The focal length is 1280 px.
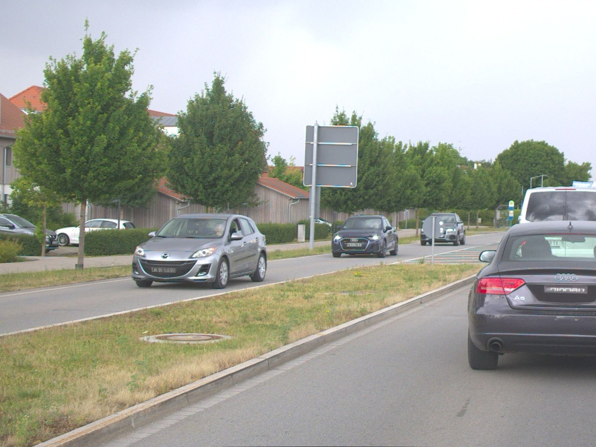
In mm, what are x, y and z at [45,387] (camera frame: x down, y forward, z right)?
(1299, 10222, -2015)

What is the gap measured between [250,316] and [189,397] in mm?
7192

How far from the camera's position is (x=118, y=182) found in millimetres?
36993

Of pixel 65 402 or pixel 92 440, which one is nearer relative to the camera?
pixel 92 440

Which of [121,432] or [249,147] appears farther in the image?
[249,147]

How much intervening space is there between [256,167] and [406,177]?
24.2 meters

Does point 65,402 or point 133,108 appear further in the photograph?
point 133,108

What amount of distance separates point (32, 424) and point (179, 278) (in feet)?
53.2

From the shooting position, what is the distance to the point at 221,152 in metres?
47.8

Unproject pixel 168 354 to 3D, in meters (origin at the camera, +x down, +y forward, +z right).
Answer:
(1.28, 12.62, -1.28)

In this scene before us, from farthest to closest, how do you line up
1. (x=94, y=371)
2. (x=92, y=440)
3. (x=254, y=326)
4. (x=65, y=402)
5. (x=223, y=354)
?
(x=254, y=326)
(x=223, y=354)
(x=94, y=371)
(x=65, y=402)
(x=92, y=440)

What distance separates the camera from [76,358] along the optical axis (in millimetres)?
12256

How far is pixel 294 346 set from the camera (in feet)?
42.8

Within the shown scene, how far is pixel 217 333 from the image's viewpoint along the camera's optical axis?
15.2 metres

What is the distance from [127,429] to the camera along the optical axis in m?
8.45

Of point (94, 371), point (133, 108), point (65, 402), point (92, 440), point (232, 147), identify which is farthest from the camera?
point (232, 147)

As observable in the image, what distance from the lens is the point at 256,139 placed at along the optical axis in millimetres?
48762

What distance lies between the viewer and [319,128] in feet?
195

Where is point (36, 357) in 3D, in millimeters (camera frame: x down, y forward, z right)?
(1252, 12067, -2465)

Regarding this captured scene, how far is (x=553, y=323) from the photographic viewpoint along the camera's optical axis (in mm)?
10684

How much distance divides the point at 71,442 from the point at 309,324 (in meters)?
7.89

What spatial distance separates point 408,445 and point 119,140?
29013 millimetres

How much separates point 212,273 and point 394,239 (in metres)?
19.2
